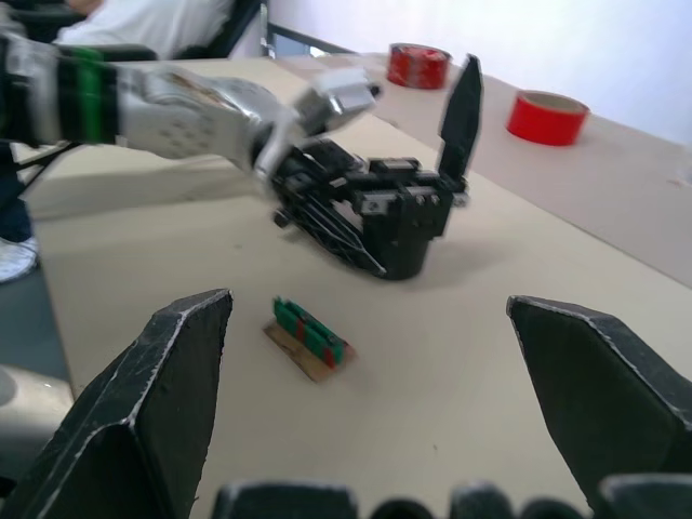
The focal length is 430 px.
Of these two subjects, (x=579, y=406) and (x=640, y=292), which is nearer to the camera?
(x=579, y=406)

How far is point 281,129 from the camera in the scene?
0.297 metres

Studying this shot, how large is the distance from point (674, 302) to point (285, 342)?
0.889ft

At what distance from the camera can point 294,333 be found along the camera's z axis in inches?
8.99

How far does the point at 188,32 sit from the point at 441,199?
1248mm

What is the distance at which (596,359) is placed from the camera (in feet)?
0.238

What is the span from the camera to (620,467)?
0.221ft

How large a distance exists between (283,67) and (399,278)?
0.558m

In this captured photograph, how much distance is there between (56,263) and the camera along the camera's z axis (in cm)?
26.0

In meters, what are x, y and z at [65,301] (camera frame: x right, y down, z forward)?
(-0.161, 0.025, 0.236)

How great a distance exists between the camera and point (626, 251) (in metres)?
0.346

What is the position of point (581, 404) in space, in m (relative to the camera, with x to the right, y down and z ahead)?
(0.042, 0.027, 0.077)

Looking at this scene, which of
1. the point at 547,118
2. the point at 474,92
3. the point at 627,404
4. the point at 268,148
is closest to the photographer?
the point at 627,404

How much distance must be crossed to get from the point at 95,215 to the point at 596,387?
326 millimetres

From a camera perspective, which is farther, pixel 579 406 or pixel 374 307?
pixel 374 307

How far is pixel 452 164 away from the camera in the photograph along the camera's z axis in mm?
263

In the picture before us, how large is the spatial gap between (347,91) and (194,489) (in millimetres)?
251

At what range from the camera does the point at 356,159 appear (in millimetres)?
299

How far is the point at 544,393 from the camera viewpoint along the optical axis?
0.090m

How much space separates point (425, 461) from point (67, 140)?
304mm

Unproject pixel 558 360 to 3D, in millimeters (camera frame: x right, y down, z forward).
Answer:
(42, 21, 84)

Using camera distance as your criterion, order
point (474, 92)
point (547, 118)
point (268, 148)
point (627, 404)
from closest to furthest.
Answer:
point (627, 404) → point (474, 92) → point (268, 148) → point (547, 118)

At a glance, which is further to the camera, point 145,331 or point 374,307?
point 374,307
